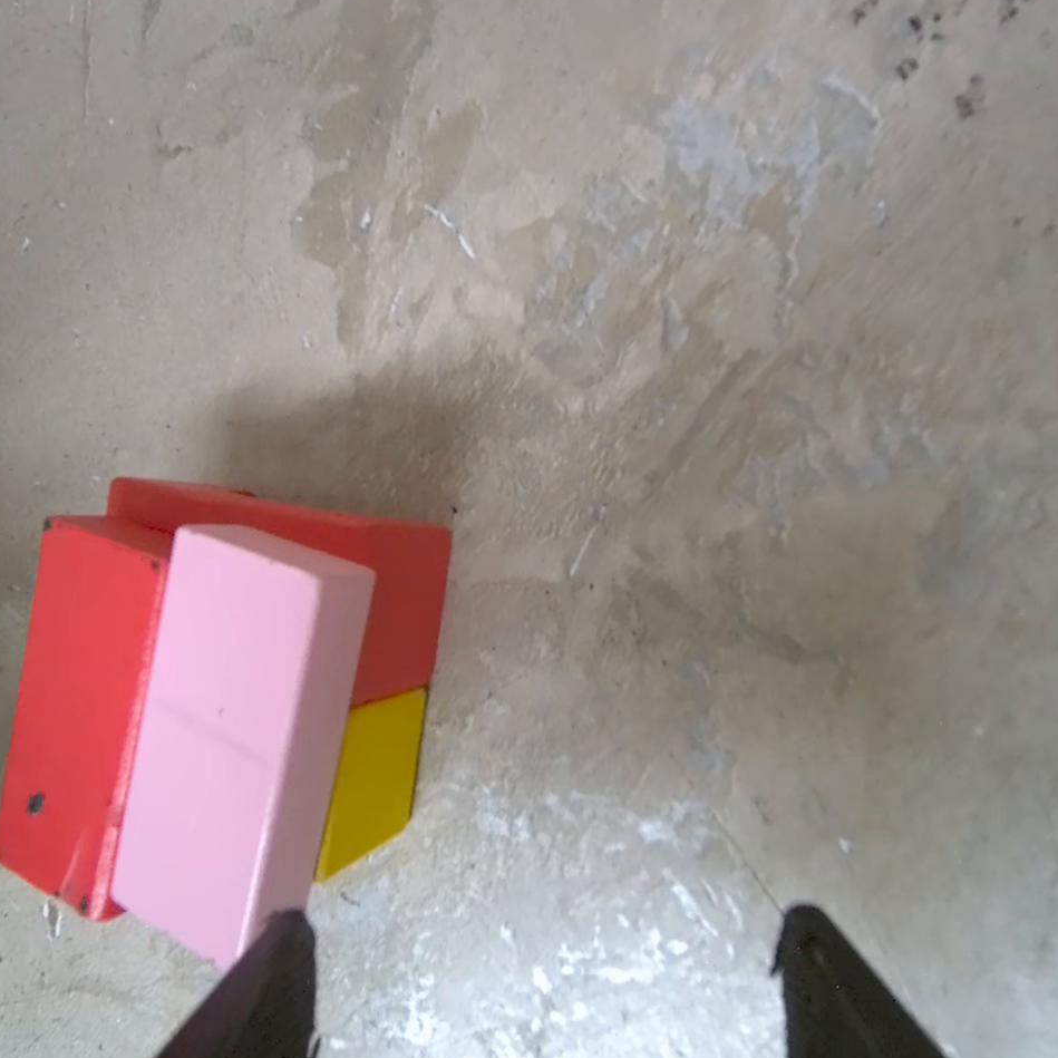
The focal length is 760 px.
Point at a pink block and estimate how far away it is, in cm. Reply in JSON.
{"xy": [265, 605], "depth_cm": 11.4}
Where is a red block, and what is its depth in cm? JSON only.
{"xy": [399, 550], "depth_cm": 13.7}
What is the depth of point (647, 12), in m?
0.14
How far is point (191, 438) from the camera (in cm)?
17.9
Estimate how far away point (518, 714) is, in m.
0.15
